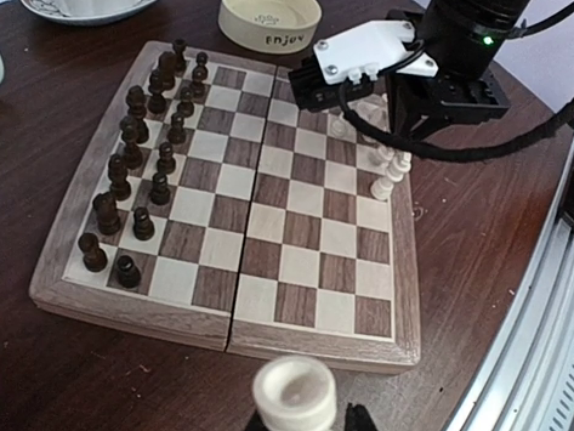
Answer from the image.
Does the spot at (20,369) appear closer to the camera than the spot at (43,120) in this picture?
Yes
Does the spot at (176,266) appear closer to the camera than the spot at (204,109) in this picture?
Yes
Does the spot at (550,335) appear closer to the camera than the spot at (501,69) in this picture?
Yes
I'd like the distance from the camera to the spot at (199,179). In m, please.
0.319 m
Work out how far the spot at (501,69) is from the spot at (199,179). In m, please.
0.577 m
